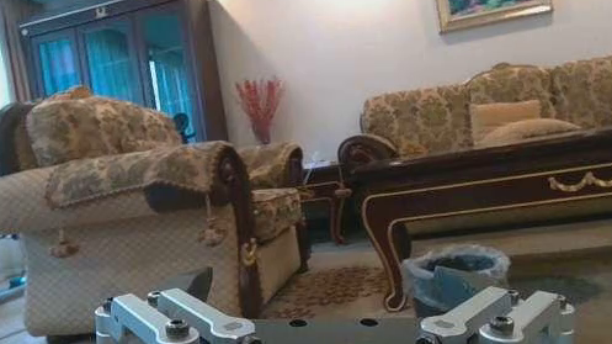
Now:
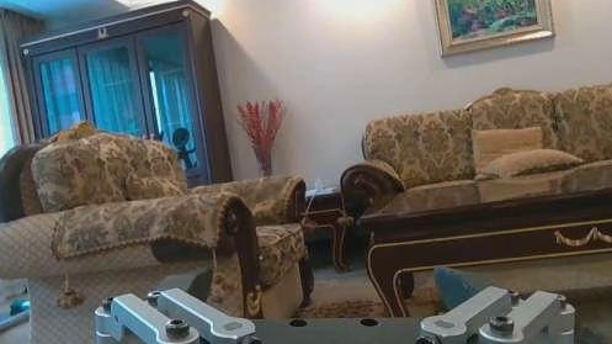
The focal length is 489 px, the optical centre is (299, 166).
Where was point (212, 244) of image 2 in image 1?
[205, 189]
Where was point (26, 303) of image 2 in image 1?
[25, 278]
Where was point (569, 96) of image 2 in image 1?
[567, 69]
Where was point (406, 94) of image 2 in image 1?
[405, 71]
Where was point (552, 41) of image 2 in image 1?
[550, 16]
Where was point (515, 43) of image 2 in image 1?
[513, 19]
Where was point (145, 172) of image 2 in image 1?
[141, 135]
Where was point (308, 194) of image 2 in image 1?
[306, 166]
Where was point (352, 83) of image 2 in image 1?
[351, 61]
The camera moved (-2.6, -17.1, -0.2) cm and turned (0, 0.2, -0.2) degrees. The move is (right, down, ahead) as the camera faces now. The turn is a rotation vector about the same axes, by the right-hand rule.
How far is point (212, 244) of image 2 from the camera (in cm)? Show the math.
Match in image 1: (205, 189)
Lens distortion: small
Corrected for the turn = (205, 189) rotated by (0, -0.2, 0.2) degrees = (203, 189)
Disparity in y = 189 − 244 = -55 px
Pixels from centre = 189 − 166 = 23 px
Depth = (focal length × move down − pixels from centre × move ahead) / disparity = (489 × (-17.1) − 23 × (-0.2)) / (-55) = (-8361.9 − (-4.6)) / (-55) = -8357.3 / (-55) = 152.0 cm
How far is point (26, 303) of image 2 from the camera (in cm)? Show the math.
Match in image 1: (25, 278)
Lens distortion: small
Corrected for the turn = (25, 278) rotated by (0, -0.2, 0.2) degrees = (22, 277)
Disparity in y = 277 − 303 = -26 px
Pixels from centre = 277 − 166 = 111 px
Depth = (focal length × move down − pixels from centre × move ahead) / disparity = (489 × (-17.1) − 111 × (-0.2)) / (-26) = (-8361.9 − (-22.2)) / (-26) = -8339.7 / (-26) = 320.8 cm
